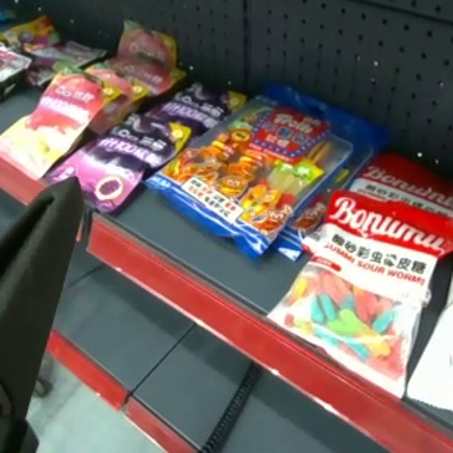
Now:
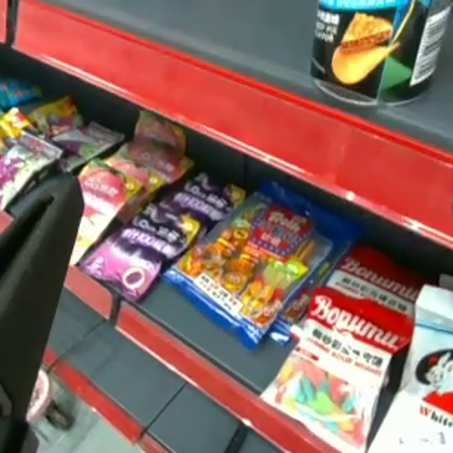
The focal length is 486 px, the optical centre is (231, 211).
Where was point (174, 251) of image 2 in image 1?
[160, 160]
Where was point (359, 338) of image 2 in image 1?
[393, 242]
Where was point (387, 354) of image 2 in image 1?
[431, 258]
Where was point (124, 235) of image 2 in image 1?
[100, 144]
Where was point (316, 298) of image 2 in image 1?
[336, 201]
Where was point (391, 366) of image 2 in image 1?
[435, 277]
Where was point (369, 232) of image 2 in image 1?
[396, 138]
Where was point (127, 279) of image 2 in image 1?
[101, 189]
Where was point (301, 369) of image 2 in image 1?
[318, 284]
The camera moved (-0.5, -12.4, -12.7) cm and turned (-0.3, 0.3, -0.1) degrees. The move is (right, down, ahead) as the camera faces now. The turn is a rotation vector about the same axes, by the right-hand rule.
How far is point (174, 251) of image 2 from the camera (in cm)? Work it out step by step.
Same point in image 1: (160, 160)
Lens distortion: small
With the camera's turn undone = (160, 160) rotated by (0.3, -0.3, 0.1) degrees = (157, 157)
Shift in y = 157 - 251 = -94 px
Pixels from centre = 157 - 211 = -54 px
Depth = (focal length * move down - pixels from centre * move ahead) / shift = (486 * (-12.4) - (-54) * (-12.7)) / (-94) = (-6026.4 - 685.8) / (-94) = -6712.2 / (-94) = 71.4 cm
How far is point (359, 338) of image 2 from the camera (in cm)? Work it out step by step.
Same point in image 1: (393, 242)
Lens distortion: small
With the camera's turn undone = (393, 242) rotated by (0.3, -0.3, 0.1) degrees = (390, 240)
Shift in y = 240 - 338 = -98 px
Pixels from centre = 240 - 211 = 29 px
Depth = (focal length * move down - pixels from centre * move ahead) / shift = (486 * (-12.4) - 29 * (-12.7)) / (-98) = (-6026.4 - (-368.3)) / (-98) = -5658.1 / (-98) = 57.7 cm
